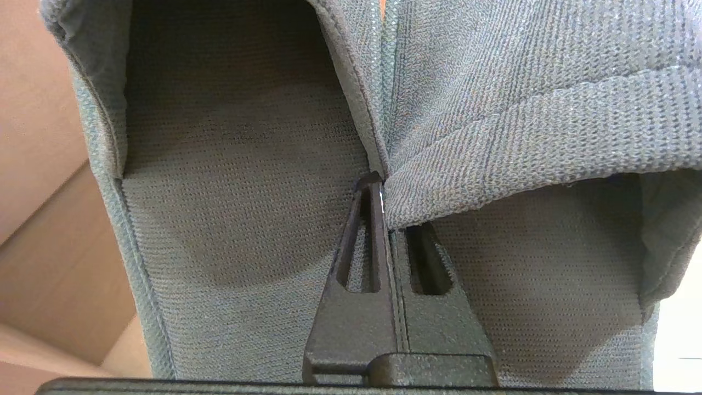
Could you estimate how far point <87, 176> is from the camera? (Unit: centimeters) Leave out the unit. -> 84.2
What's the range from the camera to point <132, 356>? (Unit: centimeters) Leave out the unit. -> 66.1
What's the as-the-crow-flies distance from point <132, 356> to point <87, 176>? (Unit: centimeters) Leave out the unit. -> 45.3
